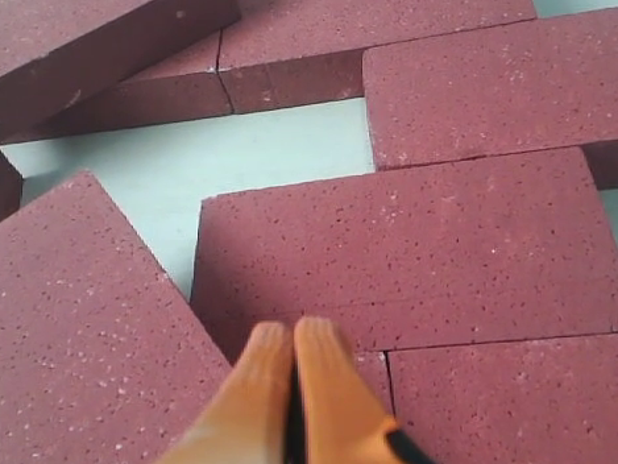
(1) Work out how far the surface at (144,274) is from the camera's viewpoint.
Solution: ~33.3 centimetres
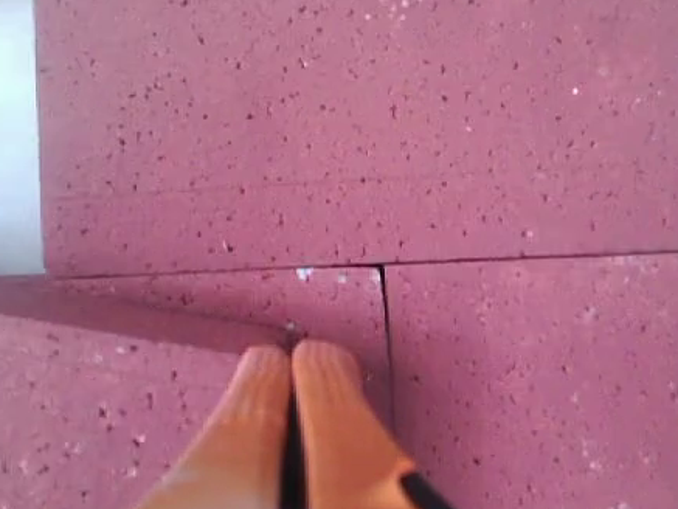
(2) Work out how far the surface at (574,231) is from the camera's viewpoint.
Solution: ~24.4 centimetres
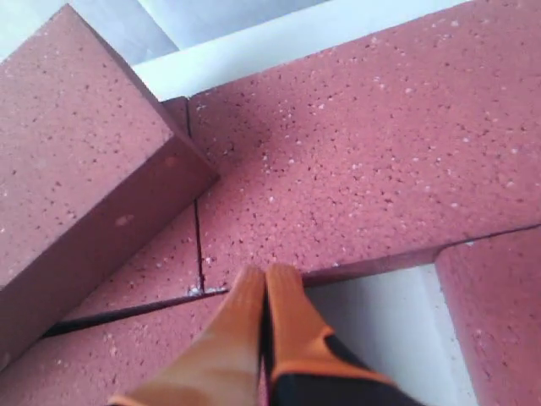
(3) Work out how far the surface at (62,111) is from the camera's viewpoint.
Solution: ~19.1 centimetres
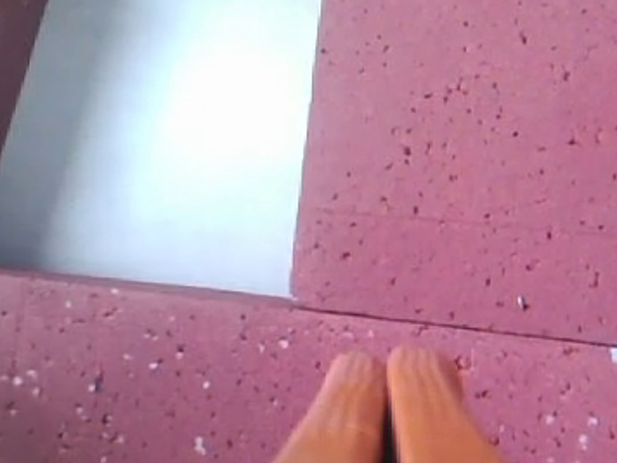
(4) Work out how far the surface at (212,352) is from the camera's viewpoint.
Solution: ~23.3 centimetres
